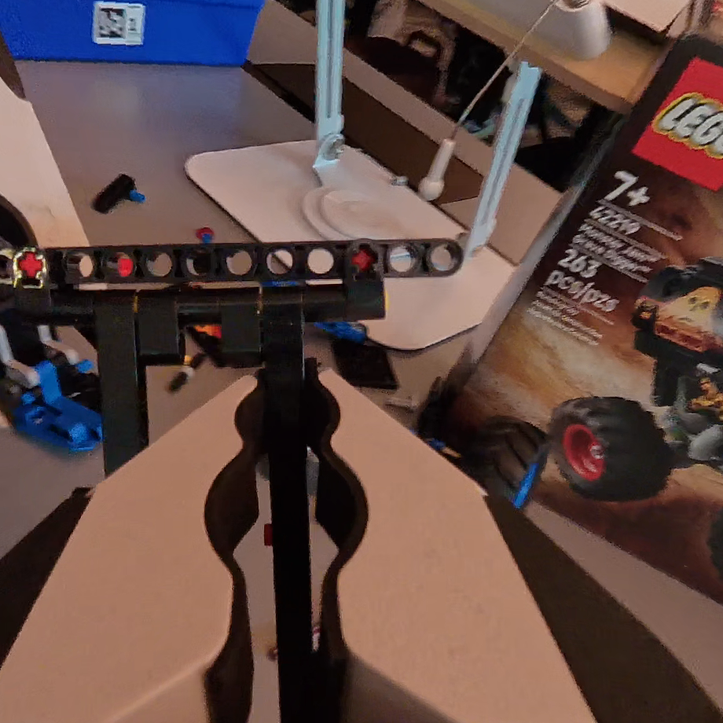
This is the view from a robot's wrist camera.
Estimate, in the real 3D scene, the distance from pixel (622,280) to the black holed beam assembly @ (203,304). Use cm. 17.9cm
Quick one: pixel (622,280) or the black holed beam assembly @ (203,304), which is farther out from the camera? pixel (622,280)
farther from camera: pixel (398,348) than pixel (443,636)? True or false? true
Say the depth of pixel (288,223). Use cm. 43.4cm
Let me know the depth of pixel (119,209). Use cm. 39.0cm
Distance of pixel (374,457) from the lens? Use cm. 10.3cm
